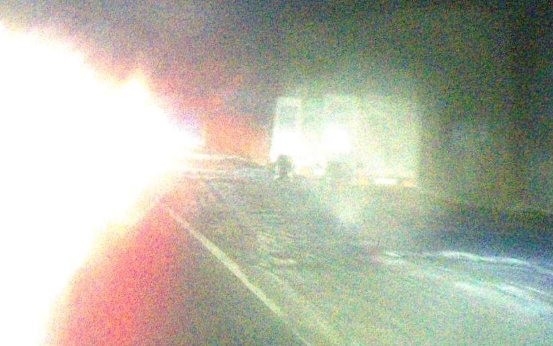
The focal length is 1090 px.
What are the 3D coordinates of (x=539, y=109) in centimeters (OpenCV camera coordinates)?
(546, -128, 2363)

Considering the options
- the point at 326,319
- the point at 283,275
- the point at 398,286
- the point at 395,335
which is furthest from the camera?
the point at 283,275

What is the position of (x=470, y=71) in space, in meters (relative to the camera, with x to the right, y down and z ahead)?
(4.40, -2.22, 25.49)

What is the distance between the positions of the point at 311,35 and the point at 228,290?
27.6 m

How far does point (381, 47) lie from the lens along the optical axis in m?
30.7

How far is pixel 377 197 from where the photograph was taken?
26.4m

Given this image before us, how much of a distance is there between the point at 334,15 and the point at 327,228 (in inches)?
760

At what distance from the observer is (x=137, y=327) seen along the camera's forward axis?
8.32m

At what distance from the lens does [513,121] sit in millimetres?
23814

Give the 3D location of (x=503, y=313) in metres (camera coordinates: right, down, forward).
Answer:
(1.75, 1.03, 8.80)

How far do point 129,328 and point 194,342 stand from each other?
1.71ft

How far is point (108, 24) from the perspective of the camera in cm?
5214

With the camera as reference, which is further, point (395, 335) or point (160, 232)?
point (160, 232)

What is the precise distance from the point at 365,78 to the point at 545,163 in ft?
31.4

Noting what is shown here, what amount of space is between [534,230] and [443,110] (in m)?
7.97

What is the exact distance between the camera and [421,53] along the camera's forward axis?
28.2 metres

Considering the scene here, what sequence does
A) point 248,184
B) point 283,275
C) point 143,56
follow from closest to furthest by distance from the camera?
point 283,275, point 248,184, point 143,56

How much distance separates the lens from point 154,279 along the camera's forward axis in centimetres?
1070

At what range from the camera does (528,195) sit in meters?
23.9

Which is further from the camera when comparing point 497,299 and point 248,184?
point 248,184

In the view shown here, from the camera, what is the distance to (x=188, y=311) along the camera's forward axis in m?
8.84

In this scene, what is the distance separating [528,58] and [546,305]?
1551cm

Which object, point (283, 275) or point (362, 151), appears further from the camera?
point (362, 151)
